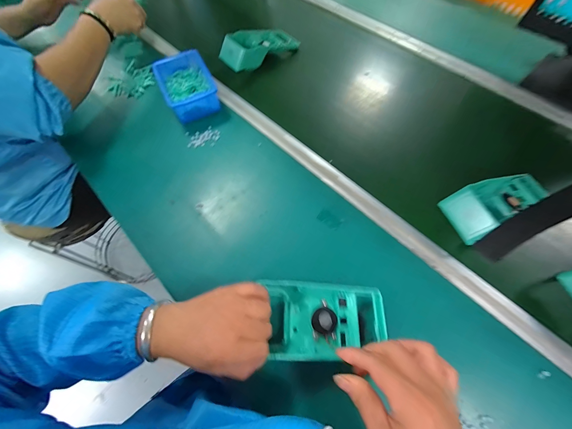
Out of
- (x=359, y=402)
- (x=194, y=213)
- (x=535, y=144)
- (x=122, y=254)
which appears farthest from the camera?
(x=122, y=254)

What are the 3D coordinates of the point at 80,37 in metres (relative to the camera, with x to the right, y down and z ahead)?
(-0.361, -0.312, 0.432)

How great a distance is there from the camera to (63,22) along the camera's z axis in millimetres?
643

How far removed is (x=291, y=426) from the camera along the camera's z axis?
0.680 ft

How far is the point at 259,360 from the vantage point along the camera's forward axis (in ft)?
0.833

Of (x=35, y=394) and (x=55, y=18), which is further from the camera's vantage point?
(x=55, y=18)

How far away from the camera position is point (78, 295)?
0.277 m

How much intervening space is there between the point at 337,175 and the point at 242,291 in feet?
0.899

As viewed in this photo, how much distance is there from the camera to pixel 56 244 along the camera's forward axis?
70.7 centimetres

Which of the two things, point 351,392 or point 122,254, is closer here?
point 351,392

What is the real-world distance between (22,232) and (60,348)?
650mm

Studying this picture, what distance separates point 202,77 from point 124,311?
0.477 meters

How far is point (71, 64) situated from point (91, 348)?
46.0 cm

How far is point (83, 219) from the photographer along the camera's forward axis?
0.683 m

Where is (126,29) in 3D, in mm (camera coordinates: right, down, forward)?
(-338, -391, 520)

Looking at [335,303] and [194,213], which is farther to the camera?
[194,213]

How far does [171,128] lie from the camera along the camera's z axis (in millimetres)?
510

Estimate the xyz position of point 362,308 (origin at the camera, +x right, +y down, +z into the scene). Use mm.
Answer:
(106, 130, 340)

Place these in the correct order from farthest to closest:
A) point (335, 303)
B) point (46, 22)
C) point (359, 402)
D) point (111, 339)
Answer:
1. point (46, 22)
2. point (335, 303)
3. point (111, 339)
4. point (359, 402)

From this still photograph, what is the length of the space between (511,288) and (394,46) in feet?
1.945

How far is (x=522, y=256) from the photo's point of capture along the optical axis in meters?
0.353

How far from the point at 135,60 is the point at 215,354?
2.298 feet

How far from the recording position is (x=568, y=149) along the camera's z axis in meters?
0.449
